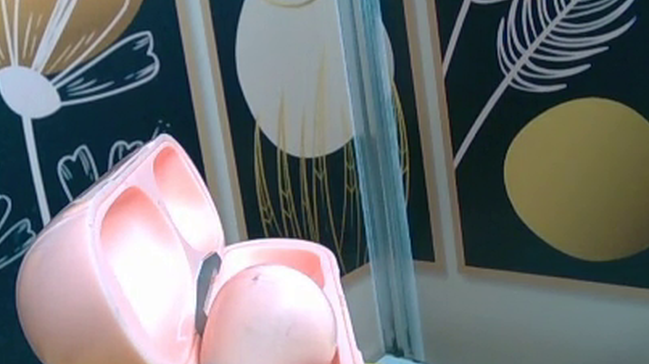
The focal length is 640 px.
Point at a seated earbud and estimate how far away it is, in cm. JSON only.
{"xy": [271, 332], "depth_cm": 6.6}
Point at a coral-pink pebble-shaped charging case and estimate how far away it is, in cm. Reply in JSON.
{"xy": [110, 273], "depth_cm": 6.3}
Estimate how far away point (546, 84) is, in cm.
68.7
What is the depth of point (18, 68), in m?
0.527
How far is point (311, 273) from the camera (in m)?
0.095
